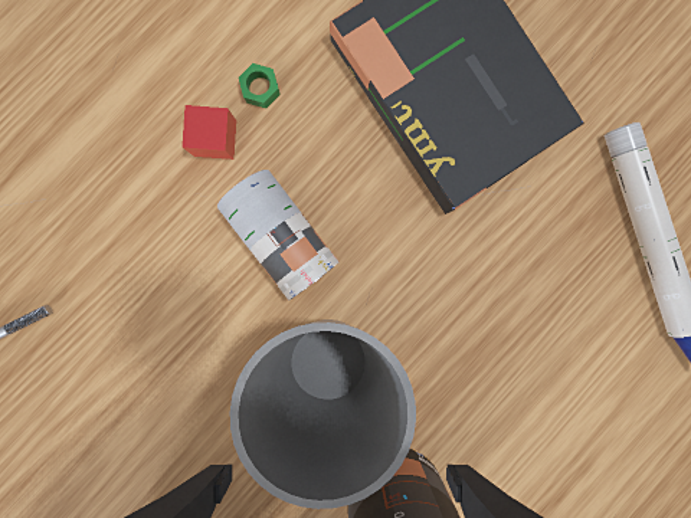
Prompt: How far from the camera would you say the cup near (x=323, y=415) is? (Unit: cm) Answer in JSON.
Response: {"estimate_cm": 25.1}

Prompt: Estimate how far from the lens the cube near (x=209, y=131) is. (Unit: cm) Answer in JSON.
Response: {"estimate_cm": 25.6}

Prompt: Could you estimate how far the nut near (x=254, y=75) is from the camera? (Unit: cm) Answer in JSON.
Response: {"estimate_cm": 27.3}

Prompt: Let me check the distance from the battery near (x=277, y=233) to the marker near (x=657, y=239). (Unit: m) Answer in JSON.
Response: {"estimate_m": 0.203}

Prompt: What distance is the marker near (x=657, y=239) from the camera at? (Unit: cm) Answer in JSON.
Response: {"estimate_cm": 26.4}

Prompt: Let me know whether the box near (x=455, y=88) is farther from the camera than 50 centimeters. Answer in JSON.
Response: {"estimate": false}

